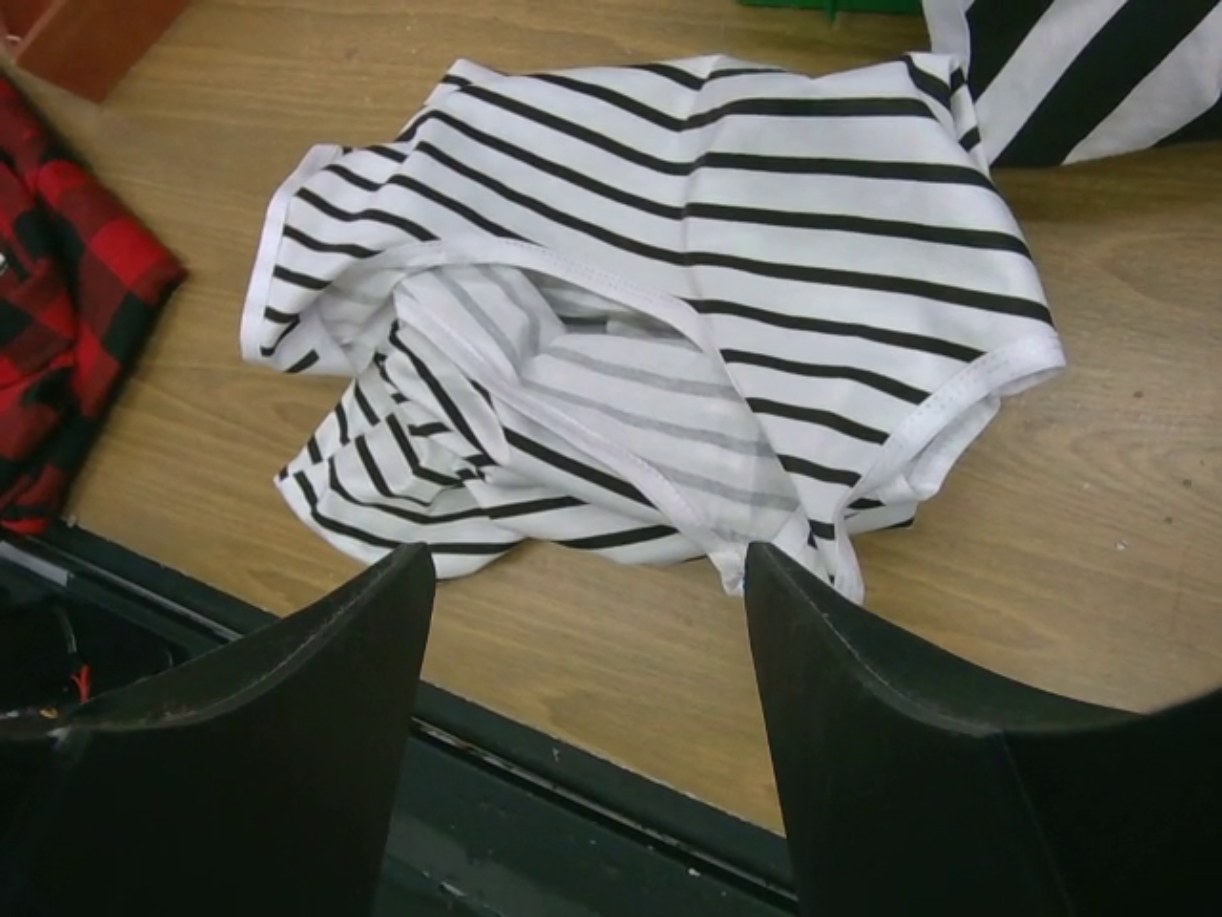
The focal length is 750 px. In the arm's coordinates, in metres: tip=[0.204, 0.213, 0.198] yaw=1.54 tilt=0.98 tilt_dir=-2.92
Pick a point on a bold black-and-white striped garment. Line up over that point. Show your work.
Bold black-and-white striped garment: at (659, 314)
Spot straight below the gripper: (729, 536)
Error right in the picture ≈ -0.030 m
Error up in the picture ≈ 0.088 m
Picture right, in the arm's axes = (cos(yaw), sin(yaw)) = (cos(1.54), sin(1.54)) = (0.031, 1.000)
Picture up, in the arm's axes = (-sin(yaw), cos(yaw)) = (-1.000, 0.031)
Move = error right × picture right + error up × picture up = -0.030 × (0.031, 1.000) + 0.088 × (-1.000, 0.031) = (-0.089, -0.027) m
Goal = tip + move = (0.204, 0.213) + (-0.089, -0.027) = (0.115, 0.186) m
Distance to move = √((-0.089)² + (-0.027)²) = 0.093 m
Already lined up (within 0.02 m)? 0.093 ≥ 0.02, so no
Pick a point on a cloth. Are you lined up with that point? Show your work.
Cloth: at (86, 276)
Spot straight below the gripper: (729, 536)
Error right in the picture ≈ -0.379 m
Error up in the picture ≈ 0.149 m
Picture right, in the arm's axes = (cos(yaw), sin(yaw)) = (cos(1.54), sin(1.54)) = (0.031, 1.000)
Picture up, in the arm's axes = (-sin(yaw), cos(yaw)) = (-1.000, 0.031)
Move = error right × picture right + error up × picture up = -0.379 × (0.031, 1.000) + 0.149 × (-1.000, 0.031) = (-0.161, -0.374) m
Goal = tip + move = (0.204, 0.213) + (-0.161, -0.374) = (0.043, -0.161) m
Distance to move = √((-0.161)² + (-0.374)²) = 0.407 m
Lined up (within 0.02 m)? 0.407 ≥ 0.02, so no
